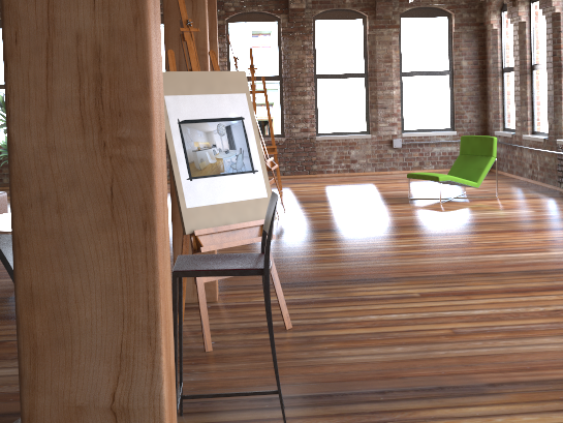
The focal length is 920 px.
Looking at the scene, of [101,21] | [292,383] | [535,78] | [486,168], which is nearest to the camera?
[101,21]

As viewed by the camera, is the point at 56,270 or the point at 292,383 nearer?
the point at 56,270

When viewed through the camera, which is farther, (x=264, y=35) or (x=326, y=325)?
(x=264, y=35)

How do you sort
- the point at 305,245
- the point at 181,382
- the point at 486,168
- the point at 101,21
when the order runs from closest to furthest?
the point at 101,21
the point at 181,382
the point at 305,245
the point at 486,168

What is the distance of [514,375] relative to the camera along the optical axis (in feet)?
14.8

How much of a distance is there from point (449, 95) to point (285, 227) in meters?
6.90

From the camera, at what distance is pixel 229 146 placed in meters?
5.50

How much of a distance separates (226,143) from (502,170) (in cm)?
1017

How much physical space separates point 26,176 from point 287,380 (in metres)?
2.95

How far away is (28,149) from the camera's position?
185 centimetres

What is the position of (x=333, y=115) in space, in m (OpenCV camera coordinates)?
(0.89, -1.65, 15.65)

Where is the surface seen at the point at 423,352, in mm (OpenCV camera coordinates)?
(764, 754, 4980)

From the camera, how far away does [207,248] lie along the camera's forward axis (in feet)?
17.0

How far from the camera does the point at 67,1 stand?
181 centimetres

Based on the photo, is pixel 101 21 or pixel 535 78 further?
pixel 535 78

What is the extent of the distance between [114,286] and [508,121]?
1373 cm

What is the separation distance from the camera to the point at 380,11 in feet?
49.8

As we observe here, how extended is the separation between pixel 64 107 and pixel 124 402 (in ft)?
2.01

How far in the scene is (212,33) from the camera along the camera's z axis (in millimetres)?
10474

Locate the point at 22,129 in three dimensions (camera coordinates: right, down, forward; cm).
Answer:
(-52, -16, 184)

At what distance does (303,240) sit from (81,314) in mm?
7026

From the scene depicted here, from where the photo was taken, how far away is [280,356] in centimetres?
502

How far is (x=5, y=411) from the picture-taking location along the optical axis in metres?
4.34
